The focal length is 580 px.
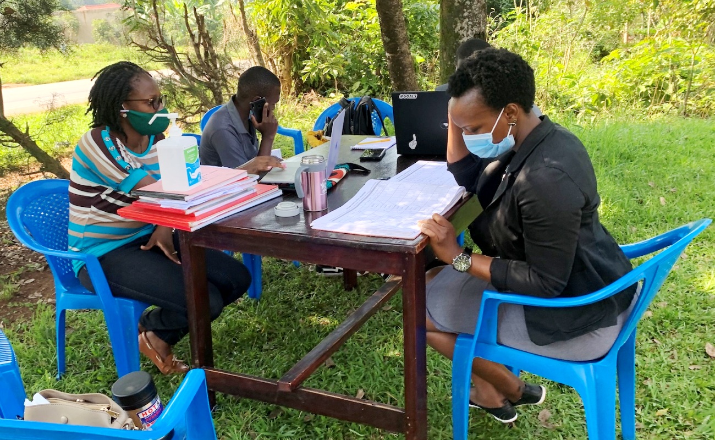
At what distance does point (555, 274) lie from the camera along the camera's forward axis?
1.70m

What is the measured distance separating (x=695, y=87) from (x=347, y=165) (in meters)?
5.91

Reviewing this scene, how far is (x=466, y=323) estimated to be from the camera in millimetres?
2004

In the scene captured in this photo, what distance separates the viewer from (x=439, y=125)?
106 inches

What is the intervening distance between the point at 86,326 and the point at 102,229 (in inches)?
39.9

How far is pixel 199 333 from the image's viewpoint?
2.26 meters

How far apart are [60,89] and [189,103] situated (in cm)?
557

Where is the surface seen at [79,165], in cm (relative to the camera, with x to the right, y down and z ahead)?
(-115, -22, 238)

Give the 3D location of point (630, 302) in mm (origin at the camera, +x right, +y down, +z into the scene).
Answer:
(889, 270, 1878)

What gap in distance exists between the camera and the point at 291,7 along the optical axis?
25.2 ft

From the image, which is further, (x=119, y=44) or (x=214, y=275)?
(x=119, y=44)

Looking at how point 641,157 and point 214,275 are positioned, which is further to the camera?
point 641,157

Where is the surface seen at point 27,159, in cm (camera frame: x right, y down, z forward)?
(-247, -45, 432)

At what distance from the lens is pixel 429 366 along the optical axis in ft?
8.91

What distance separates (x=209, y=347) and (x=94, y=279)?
1.81 feet

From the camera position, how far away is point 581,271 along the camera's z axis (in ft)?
5.83

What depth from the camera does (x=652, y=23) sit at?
782 centimetres

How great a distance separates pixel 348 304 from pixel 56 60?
395 centimetres

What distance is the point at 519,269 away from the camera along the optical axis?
5.79ft

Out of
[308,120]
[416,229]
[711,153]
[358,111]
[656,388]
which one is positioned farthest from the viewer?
[308,120]

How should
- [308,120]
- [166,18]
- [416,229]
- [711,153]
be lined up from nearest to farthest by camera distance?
[416,229] → [711,153] → [166,18] → [308,120]

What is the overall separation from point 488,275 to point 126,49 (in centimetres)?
583

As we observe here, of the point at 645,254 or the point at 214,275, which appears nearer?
the point at 645,254
